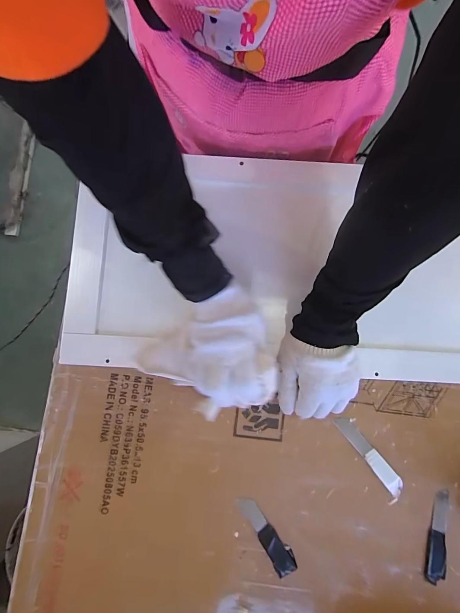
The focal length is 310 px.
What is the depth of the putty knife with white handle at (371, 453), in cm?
39.9
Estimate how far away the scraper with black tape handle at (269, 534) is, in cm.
37.8
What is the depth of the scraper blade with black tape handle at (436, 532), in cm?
38.4
